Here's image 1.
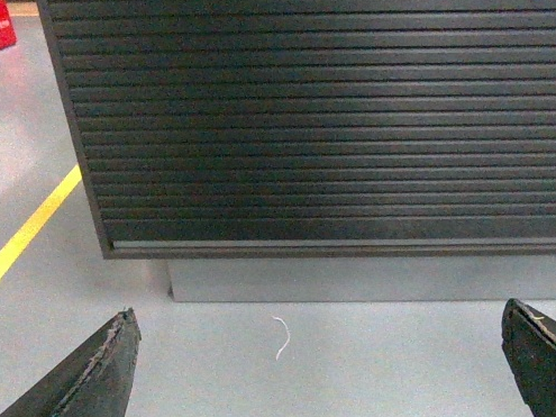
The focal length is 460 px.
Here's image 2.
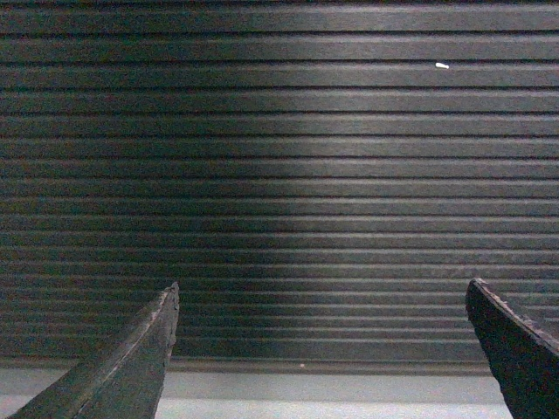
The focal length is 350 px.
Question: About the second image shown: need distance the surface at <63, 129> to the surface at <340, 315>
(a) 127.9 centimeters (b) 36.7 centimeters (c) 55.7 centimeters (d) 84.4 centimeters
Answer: (b) 36.7 centimeters

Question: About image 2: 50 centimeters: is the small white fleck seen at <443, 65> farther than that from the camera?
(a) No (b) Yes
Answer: (a) No

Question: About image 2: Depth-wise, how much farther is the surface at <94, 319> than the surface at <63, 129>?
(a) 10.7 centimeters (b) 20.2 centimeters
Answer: (a) 10.7 centimeters

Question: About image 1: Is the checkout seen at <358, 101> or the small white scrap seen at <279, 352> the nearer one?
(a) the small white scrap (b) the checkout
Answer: (b) the checkout

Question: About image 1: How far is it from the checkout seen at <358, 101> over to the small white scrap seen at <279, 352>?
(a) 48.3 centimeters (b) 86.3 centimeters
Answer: (a) 48.3 centimeters

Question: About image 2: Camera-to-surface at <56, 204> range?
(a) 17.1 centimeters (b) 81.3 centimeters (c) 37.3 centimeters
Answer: (c) 37.3 centimeters

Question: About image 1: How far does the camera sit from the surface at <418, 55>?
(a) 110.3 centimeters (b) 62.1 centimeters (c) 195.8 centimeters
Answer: (b) 62.1 centimeters

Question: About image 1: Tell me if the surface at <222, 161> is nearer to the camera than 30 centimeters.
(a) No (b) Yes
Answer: (a) No

